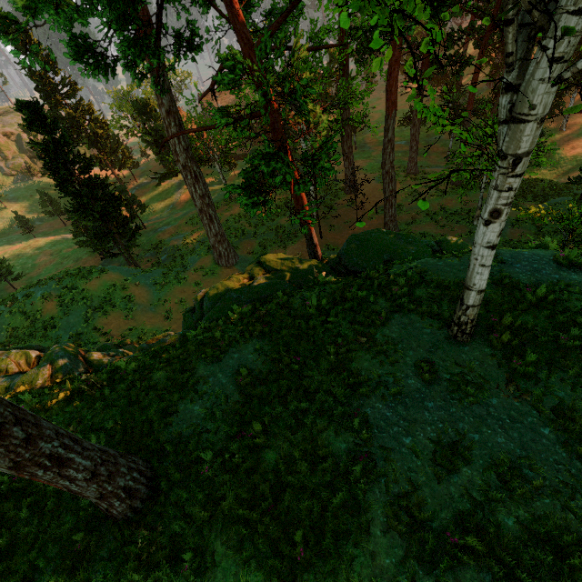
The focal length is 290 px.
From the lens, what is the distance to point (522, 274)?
8.24 metres

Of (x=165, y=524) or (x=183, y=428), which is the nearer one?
(x=165, y=524)

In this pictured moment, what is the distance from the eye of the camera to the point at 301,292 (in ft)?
31.0

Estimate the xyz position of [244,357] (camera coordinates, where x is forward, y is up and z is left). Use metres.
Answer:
(7.97, -1.83, 1.28)

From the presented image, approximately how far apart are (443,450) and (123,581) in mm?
6226

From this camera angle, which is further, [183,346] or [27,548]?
[183,346]

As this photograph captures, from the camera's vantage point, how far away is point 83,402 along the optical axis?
804 cm

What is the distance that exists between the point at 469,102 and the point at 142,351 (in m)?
29.7

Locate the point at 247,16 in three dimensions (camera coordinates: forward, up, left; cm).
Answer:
(1078, 1016, 160)

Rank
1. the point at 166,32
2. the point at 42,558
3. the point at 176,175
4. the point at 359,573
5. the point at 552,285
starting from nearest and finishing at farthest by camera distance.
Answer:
the point at 359,573, the point at 42,558, the point at 552,285, the point at 166,32, the point at 176,175

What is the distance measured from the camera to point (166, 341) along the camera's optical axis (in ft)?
37.2

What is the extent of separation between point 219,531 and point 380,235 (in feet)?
38.4

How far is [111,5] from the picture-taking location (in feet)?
29.3

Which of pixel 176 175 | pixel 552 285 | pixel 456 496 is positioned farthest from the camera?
pixel 176 175

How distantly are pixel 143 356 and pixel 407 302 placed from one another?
8.57m

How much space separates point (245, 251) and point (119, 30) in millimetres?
18962

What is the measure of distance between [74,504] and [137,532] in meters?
1.80

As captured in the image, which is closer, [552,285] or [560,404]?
[560,404]

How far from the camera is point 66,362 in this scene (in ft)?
35.1

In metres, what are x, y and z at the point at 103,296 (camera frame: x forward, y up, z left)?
(21.16, -0.36, 13.65)

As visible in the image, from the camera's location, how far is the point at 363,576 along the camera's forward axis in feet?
15.0

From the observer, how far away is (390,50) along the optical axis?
8.10 ft

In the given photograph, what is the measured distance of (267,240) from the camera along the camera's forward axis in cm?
2855
